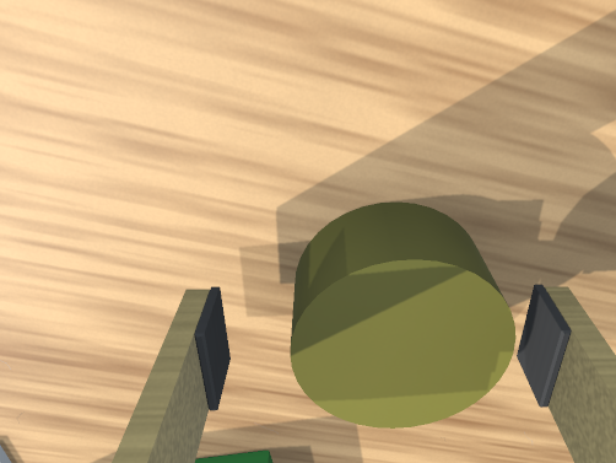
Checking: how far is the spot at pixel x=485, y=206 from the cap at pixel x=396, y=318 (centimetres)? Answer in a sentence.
A straight line from the spot at pixel x=485, y=206 to the cap at pixel x=396, y=318 would be 3.8 cm long.
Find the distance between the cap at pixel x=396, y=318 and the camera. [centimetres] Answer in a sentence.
In camera coordinates, the cap at pixel x=396, y=318 has a depth of 10.3 cm.
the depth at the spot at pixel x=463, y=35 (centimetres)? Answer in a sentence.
The spot at pixel x=463, y=35 lies at roughly 9.6 cm from the camera.
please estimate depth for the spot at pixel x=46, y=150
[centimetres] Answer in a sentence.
The spot at pixel x=46, y=150 is at a depth of 11.2 cm.
